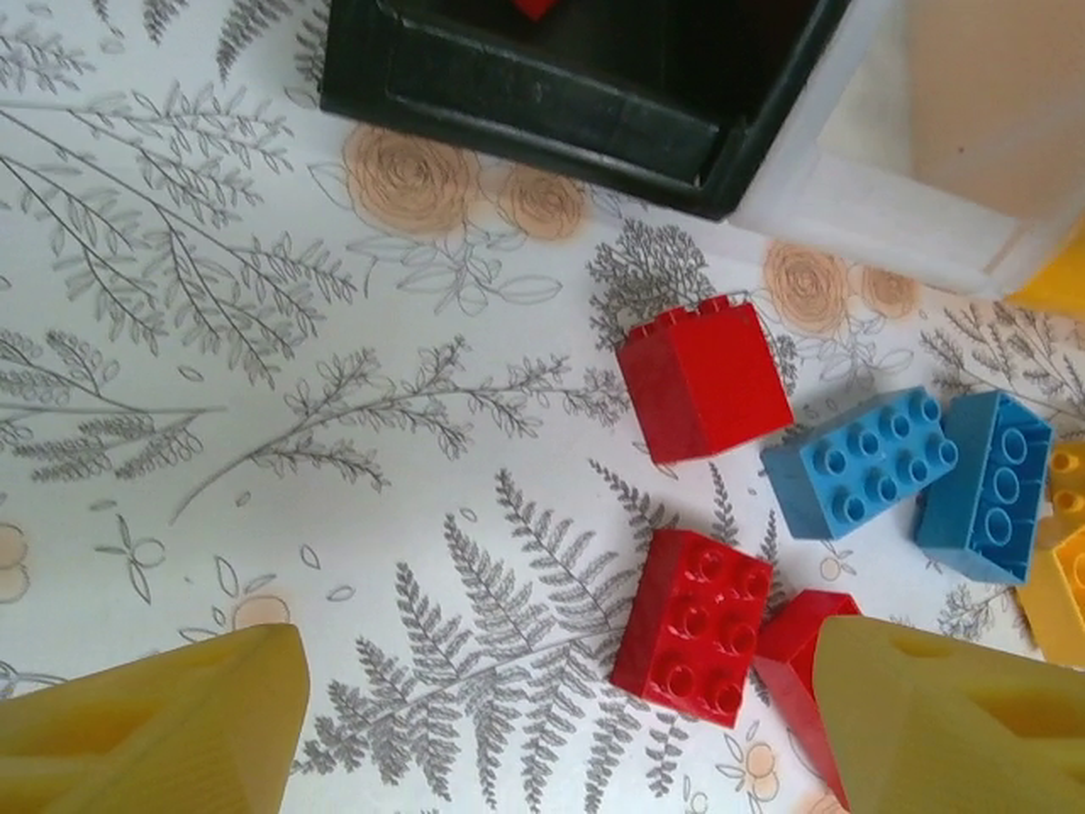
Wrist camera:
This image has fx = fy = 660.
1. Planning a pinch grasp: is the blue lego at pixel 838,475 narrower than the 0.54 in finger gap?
no
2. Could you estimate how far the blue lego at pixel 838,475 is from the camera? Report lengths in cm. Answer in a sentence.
From the lens, the blue lego at pixel 838,475 is about 20.5 cm away.
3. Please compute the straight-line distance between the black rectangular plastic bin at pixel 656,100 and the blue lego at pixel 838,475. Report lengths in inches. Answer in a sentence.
The real-world distance between the black rectangular plastic bin at pixel 656,100 and the blue lego at pixel 838,475 is approximately 4.9 in.
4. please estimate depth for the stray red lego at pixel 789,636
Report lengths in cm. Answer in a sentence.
Seen from the camera, the stray red lego at pixel 789,636 lies at a depth of 19.7 cm.
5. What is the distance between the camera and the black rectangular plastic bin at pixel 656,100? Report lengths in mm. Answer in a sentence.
From the lens, the black rectangular plastic bin at pixel 656,100 is about 176 mm away.
